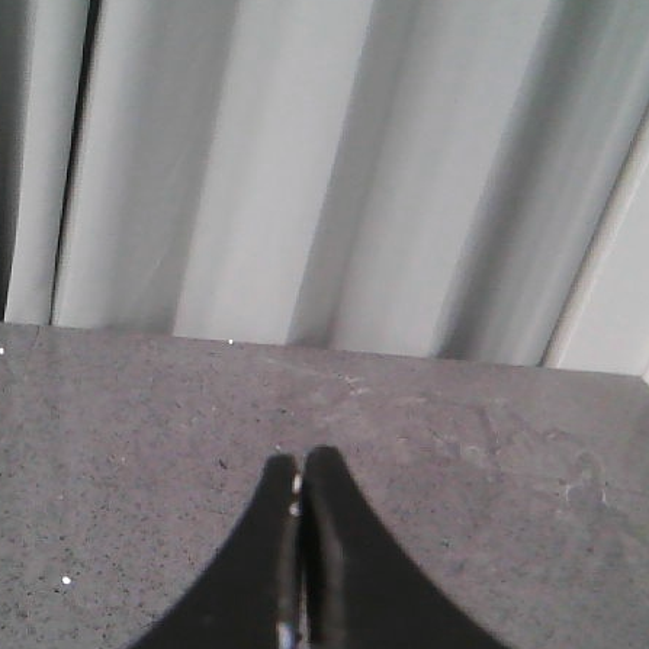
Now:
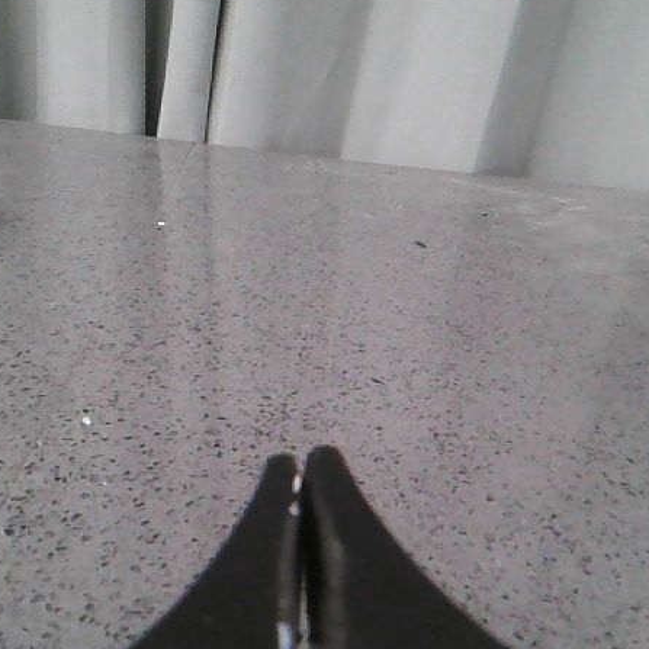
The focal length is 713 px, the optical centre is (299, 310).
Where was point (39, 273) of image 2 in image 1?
out of view
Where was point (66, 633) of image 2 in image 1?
out of view
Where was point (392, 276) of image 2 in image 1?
[190, 511]
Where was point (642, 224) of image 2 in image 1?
[405, 410]
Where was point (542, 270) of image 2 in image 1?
hidden
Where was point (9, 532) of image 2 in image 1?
out of view
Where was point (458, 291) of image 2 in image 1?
hidden
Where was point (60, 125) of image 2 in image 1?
out of view
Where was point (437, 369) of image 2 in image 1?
hidden
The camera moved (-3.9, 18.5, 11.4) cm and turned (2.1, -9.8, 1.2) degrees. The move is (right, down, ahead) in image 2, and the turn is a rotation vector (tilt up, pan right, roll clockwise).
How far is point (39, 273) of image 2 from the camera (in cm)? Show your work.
Same point in image 1: out of view, so can't triangulate
Depth ≈ 35.5 cm
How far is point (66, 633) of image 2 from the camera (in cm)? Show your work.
Same point in image 1: out of view, so can't triangulate
Depth ≈ 18.1 cm
